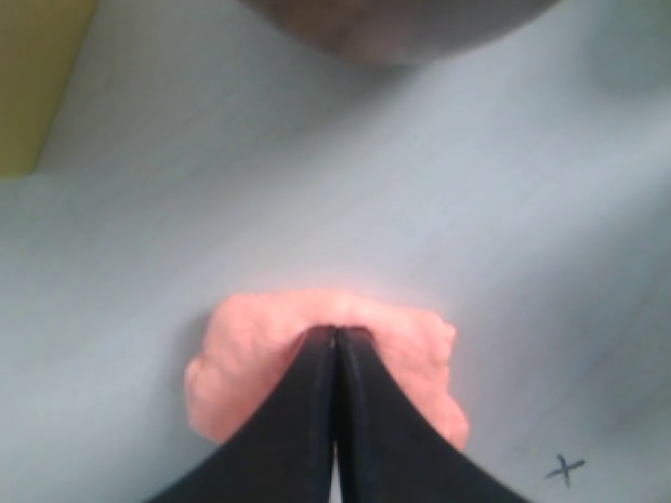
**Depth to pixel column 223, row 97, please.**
12cm

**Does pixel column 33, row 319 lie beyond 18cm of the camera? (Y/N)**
N

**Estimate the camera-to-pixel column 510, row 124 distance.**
12cm

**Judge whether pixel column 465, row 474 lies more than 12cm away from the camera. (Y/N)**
N

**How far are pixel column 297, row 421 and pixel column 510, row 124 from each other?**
8cm

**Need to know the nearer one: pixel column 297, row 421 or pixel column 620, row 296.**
pixel column 297, row 421

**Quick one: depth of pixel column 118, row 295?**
14cm

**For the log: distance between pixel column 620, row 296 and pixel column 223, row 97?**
10cm

